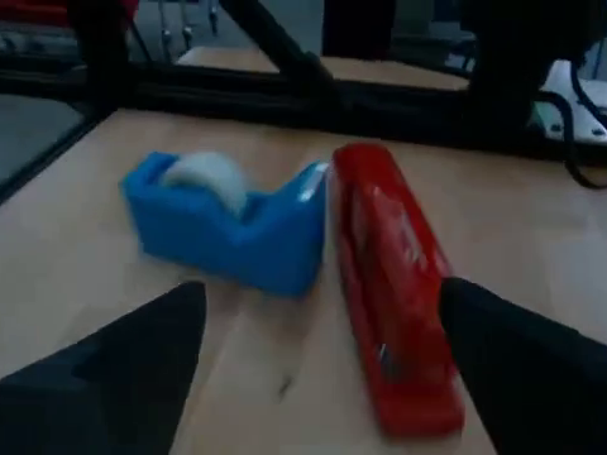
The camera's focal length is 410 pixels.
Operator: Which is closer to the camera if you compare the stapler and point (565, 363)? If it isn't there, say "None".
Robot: point (565, 363)
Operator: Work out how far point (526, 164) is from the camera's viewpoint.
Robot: 35 centimeters
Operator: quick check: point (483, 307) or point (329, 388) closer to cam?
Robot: point (483, 307)
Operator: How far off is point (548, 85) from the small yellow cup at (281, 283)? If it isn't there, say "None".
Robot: None
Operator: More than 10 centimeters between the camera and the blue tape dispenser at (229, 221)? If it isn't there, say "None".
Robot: yes
